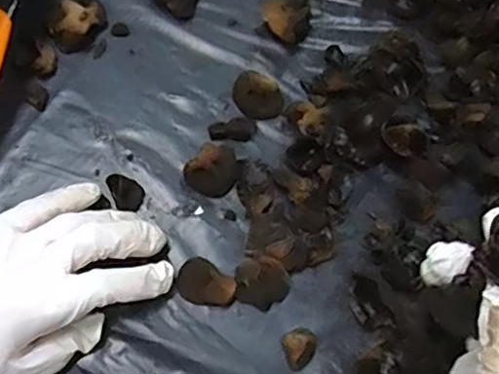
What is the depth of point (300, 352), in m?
0.370
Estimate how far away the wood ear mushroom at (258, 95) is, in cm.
42.6
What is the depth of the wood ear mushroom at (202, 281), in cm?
38.4
